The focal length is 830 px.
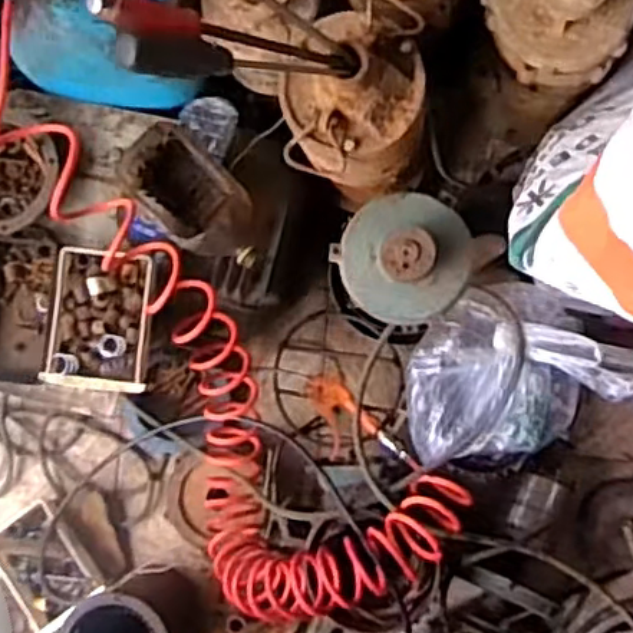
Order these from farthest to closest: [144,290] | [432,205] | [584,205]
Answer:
[144,290] → [432,205] → [584,205]

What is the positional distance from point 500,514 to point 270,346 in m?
0.404

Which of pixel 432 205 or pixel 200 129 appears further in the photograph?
pixel 200 129

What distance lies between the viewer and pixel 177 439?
1.203 meters

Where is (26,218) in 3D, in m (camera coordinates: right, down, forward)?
(-0.359, -0.121, 1.034)

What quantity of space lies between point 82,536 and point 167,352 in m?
0.300

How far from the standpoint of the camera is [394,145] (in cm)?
86.5

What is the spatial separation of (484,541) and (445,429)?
5.96 inches

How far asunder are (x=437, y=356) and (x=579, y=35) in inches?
15.85

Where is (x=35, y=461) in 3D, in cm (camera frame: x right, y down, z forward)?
(-42.8, 22.1, 127.4)

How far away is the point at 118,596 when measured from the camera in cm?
108.2

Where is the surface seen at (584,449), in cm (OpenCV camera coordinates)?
(38.5, 19.1, 118.8)

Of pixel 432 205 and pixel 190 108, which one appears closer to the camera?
pixel 432 205

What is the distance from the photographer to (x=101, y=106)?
3.480ft

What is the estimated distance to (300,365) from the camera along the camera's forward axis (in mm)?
1228

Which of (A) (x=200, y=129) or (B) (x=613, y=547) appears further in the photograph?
(B) (x=613, y=547)

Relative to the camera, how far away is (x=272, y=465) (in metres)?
1.127

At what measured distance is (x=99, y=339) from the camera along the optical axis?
3.317 ft

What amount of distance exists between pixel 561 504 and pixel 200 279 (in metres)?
0.580

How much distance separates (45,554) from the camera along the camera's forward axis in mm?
1229

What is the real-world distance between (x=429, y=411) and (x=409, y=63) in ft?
1.355

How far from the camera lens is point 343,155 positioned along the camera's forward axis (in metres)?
0.853

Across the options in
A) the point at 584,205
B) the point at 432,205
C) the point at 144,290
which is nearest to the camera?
the point at 584,205
